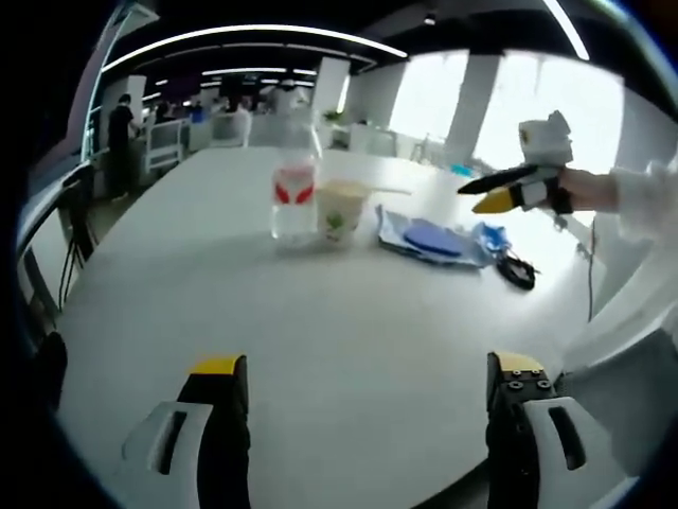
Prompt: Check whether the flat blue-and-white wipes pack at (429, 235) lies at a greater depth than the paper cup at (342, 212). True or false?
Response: True.

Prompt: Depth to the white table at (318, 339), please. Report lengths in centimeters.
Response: 18.8 centimeters.

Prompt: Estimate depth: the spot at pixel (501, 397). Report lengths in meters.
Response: 0.063 meters.

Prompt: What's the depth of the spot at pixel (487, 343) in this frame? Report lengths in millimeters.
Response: 218 millimeters.

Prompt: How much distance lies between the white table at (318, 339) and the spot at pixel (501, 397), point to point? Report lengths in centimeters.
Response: 15.6 centimeters.

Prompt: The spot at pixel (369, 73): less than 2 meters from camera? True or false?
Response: False.

